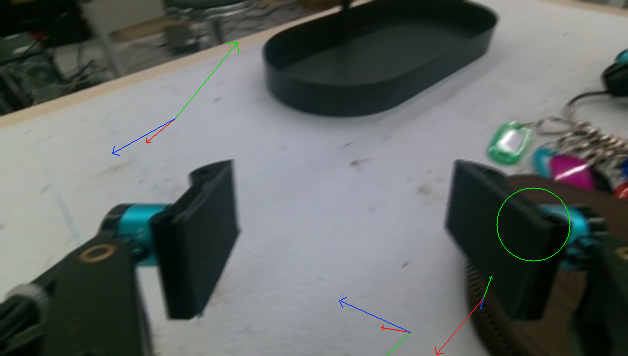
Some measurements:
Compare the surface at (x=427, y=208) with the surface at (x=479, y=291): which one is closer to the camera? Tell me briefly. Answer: The surface at (x=479, y=291) is closest.
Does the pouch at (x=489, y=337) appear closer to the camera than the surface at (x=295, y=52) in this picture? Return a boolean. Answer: true
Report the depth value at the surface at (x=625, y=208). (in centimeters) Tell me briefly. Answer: Roughly 16 cm.
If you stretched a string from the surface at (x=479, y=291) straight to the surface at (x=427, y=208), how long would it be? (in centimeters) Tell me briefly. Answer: roughly 7 cm
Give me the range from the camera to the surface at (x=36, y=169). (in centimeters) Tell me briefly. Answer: 24 cm.
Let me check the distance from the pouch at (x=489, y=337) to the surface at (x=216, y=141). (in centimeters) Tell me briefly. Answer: They're about 22 cm apart.
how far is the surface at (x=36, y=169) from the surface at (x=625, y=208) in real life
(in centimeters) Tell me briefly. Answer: Approximately 38 cm.
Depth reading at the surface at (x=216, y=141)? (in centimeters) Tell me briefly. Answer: Its depth is about 26 cm.
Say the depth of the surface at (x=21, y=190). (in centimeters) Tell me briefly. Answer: That's 23 cm.
